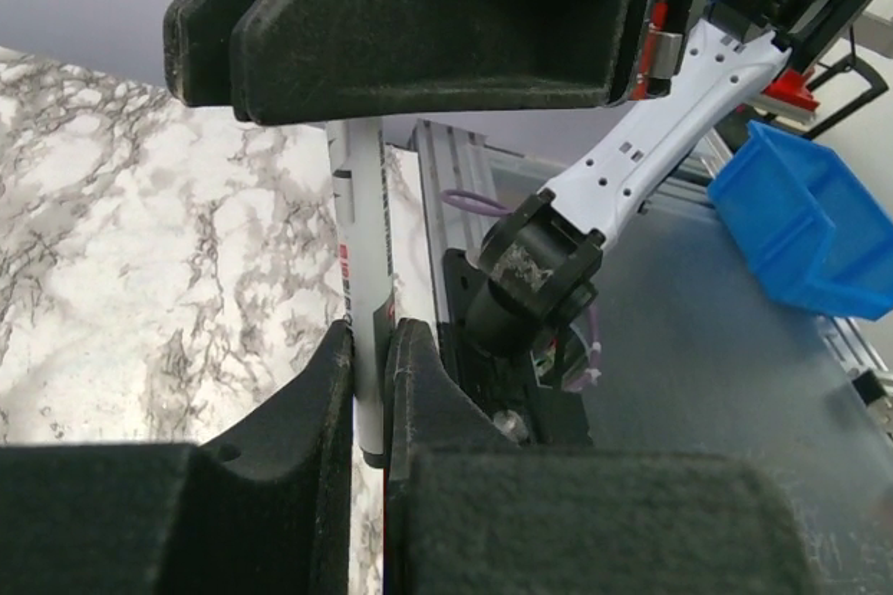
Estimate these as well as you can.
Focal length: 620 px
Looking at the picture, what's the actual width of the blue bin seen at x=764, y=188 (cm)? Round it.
26
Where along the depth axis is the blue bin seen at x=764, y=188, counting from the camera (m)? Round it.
0.78
